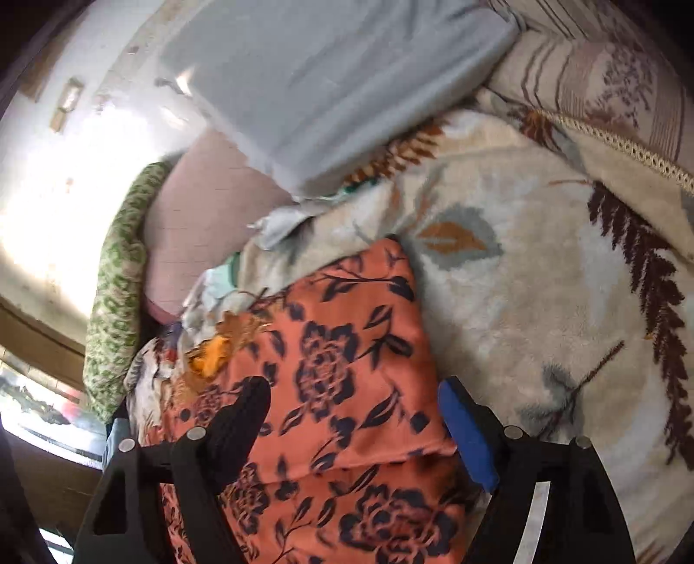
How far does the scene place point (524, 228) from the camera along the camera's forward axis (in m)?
0.159

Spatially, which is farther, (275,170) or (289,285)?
(289,285)

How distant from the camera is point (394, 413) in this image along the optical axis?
15.3 centimetres

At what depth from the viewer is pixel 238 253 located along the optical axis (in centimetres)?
39.9

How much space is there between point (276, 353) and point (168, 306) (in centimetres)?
42.2

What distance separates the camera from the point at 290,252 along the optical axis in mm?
323

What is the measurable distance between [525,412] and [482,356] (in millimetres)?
46

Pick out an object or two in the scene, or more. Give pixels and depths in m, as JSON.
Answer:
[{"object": "grey pillow", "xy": [325, 83], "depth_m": 0.190}]

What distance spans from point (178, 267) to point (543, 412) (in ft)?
1.854

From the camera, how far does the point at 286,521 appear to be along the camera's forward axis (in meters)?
0.164

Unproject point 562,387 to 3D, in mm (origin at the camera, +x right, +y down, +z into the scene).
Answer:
(120, 47, 113)

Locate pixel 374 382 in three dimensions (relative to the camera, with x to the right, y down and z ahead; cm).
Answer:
(1.4, 5.0, 17.0)

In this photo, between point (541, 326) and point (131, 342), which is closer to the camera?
point (541, 326)

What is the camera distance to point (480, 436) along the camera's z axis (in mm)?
72

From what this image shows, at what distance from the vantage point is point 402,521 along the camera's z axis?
0.381ft

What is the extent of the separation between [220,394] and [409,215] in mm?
282

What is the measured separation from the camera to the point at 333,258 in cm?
27.5

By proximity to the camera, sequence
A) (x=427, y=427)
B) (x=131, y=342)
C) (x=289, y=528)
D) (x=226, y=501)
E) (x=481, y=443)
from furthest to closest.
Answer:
(x=131, y=342)
(x=226, y=501)
(x=289, y=528)
(x=427, y=427)
(x=481, y=443)
